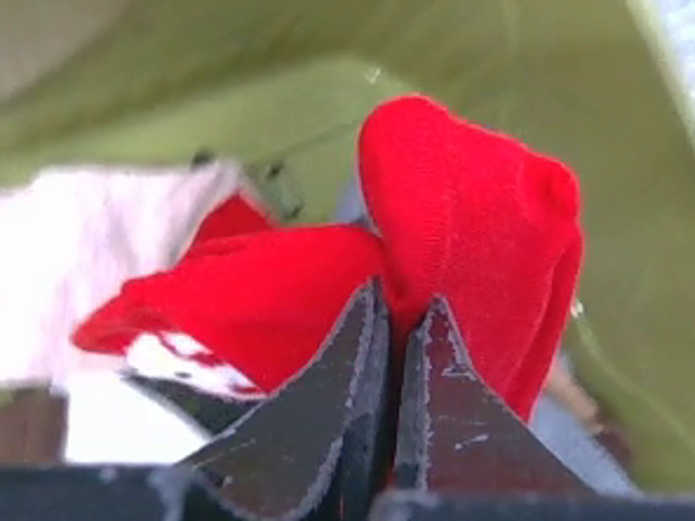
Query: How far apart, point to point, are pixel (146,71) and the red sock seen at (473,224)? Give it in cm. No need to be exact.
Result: roughly 22 cm
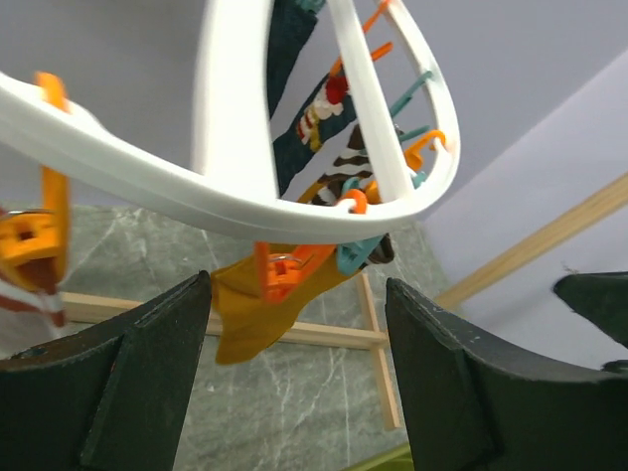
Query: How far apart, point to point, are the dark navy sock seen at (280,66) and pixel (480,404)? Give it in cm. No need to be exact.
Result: roughly 33 cm
